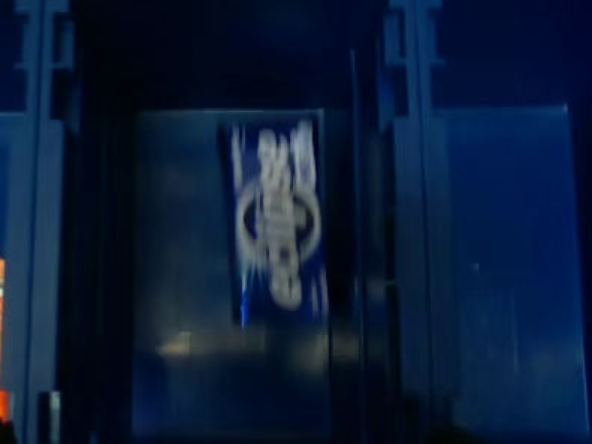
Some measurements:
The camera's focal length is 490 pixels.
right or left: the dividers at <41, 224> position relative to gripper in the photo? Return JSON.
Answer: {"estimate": "left"}
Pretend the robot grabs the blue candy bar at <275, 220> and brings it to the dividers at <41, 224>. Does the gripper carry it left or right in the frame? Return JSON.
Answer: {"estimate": "left"}
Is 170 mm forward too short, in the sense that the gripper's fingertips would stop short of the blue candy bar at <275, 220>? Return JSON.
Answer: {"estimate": false}
